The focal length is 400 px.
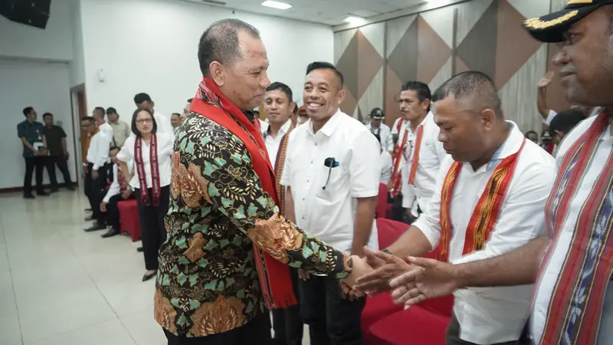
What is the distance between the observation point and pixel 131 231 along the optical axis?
5023 millimetres

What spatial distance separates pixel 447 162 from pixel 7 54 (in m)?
9.49

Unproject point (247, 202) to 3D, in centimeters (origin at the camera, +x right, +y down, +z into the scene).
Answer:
(-17, 9, 117)

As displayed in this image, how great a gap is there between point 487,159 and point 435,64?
25.9ft

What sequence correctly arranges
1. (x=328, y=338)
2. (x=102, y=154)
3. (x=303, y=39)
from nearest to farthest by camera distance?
(x=328, y=338)
(x=102, y=154)
(x=303, y=39)

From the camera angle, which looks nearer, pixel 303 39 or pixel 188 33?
pixel 188 33

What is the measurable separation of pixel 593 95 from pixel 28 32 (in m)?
10.1

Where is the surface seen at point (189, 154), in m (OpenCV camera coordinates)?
(-0.34, -0.05, 1.19)

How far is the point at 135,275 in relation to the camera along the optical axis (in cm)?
394

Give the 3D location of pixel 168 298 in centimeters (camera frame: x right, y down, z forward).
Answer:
(-45, 42, 133)

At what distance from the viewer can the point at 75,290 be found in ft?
11.9

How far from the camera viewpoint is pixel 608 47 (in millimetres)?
822

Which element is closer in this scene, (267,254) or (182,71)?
(267,254)

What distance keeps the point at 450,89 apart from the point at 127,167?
3.86 meters

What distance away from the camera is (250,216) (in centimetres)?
117

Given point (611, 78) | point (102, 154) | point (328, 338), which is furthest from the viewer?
point (102, 154)

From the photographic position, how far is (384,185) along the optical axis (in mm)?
4082

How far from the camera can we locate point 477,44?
794cm

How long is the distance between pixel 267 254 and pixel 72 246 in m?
4.55

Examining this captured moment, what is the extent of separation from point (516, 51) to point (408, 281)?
7.52 metres

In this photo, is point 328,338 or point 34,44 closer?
point 328,338

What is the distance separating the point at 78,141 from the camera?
9445 millimetres

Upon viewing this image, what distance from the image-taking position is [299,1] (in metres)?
8.39
